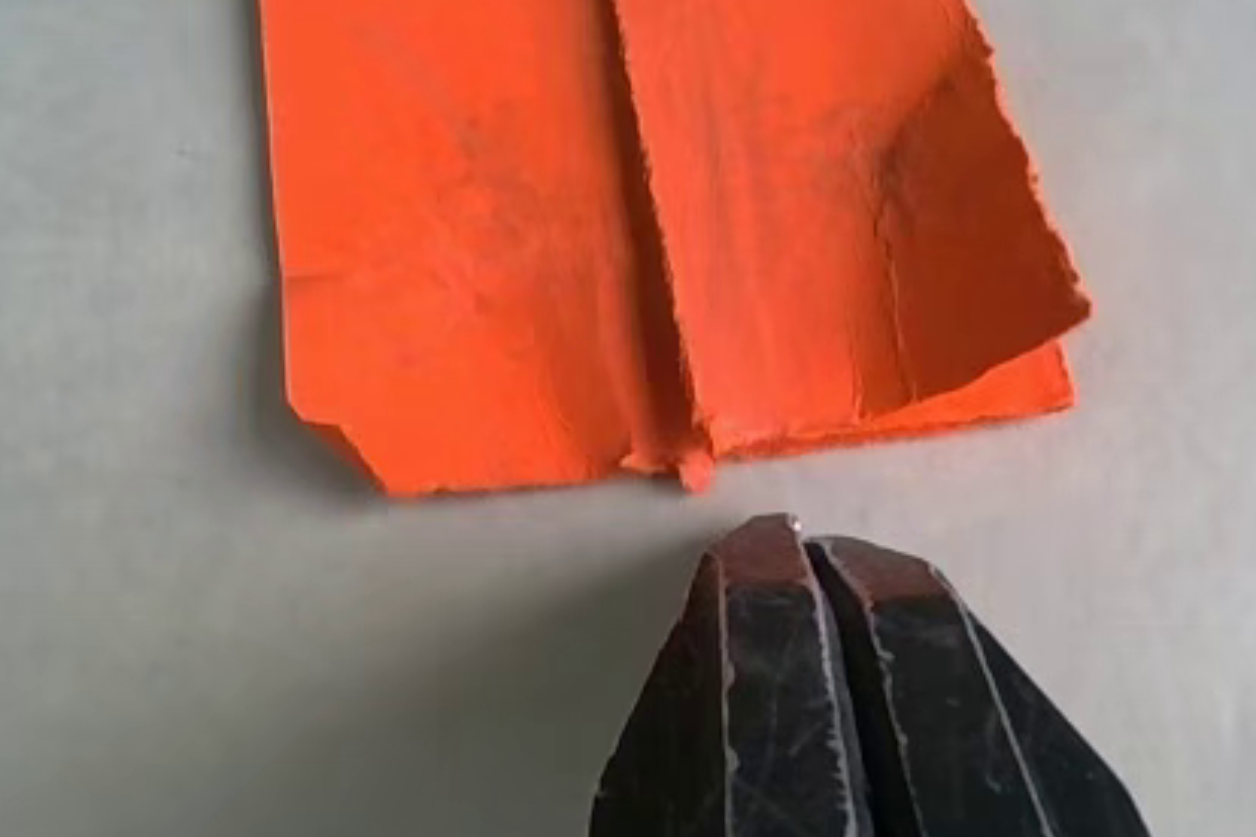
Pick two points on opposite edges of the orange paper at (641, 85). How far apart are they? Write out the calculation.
Physical size ≈ 7.5 cm
Edge pixels: (271, 113), (991, 60)
Size in the image = sqrt((991 - 271)^2 + (113 - 60)^2) = 722 px
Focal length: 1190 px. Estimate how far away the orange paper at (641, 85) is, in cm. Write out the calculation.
Depth = focal length * physical size / size in the image = 1190 * 7.5 / 722 = 12.4 cm
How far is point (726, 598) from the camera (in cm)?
8.1
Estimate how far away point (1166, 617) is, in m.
0.110
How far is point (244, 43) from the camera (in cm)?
12.0
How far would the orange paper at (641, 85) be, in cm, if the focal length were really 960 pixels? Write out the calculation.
Depth = focal length * physical size / size in the image = 960 * 7.5 / 722 = 10.0 cm
